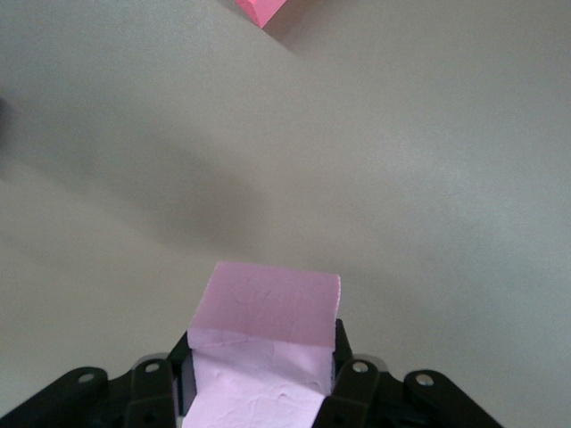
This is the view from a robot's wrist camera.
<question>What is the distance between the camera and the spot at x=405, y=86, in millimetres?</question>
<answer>258 mm.</answer>
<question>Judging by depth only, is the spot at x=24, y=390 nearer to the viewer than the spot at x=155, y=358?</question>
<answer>No.</answer>
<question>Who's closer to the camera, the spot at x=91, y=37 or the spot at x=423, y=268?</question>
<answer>The spot at x=91, y=37.</answer>
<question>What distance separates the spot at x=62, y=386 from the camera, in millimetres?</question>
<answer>101 mm.</answer>
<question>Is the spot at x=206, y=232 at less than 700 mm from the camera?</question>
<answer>Yes.</answer>
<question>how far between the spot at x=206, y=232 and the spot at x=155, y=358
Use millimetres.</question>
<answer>183 mm.</answer>
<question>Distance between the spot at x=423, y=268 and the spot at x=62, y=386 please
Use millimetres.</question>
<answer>274 mm.</answer>
